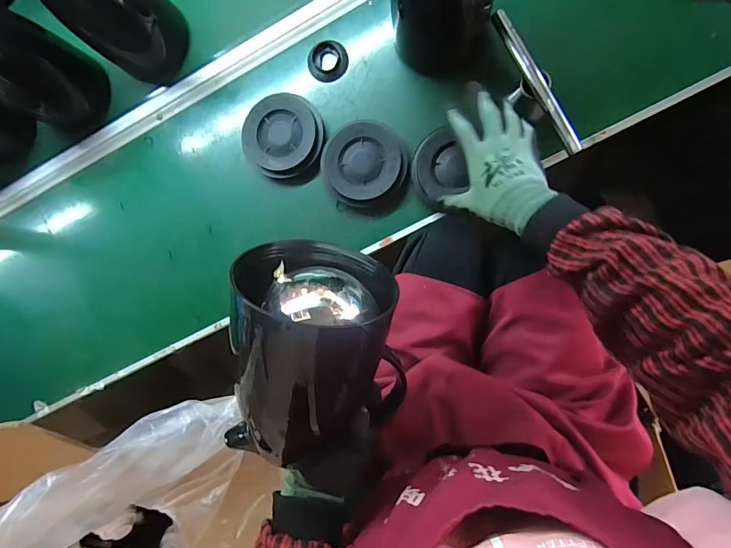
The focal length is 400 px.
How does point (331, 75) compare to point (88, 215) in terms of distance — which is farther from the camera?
point (88, 215)

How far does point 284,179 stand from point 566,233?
393 mm

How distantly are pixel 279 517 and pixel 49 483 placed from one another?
320mm

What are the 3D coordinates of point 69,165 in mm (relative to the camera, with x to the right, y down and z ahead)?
(-511, -188, 697)

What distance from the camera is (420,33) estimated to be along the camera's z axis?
50.4 cm

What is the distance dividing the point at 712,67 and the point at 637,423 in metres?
0.45

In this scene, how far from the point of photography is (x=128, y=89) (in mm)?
685

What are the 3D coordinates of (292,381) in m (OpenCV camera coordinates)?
(-0.059, 0.086, 0.325)

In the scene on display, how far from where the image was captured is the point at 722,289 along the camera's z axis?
31.0 centimetres

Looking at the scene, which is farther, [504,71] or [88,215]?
[88,215]

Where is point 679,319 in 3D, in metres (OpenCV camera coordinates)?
(0.246, 0.035, 0.316)

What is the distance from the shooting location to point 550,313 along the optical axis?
0.49 metres

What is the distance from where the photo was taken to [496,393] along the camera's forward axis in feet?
1.52

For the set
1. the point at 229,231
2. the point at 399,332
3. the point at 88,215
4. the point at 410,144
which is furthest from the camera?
the point at 88,215

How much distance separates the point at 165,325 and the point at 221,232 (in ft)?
0.61

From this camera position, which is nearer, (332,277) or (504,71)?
(332,277)

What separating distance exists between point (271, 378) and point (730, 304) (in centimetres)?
35.5

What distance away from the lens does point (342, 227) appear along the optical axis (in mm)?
606

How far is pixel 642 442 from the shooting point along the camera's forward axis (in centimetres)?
49.8

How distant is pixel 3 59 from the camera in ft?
1.82

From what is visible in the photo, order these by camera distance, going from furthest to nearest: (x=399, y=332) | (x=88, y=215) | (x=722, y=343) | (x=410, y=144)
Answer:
(x=88, y=215), (x=410, y=144), (x=399, y=332), (x=722, y=343)

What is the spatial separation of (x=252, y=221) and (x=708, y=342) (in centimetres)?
56.1

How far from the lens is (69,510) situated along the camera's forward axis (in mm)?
531
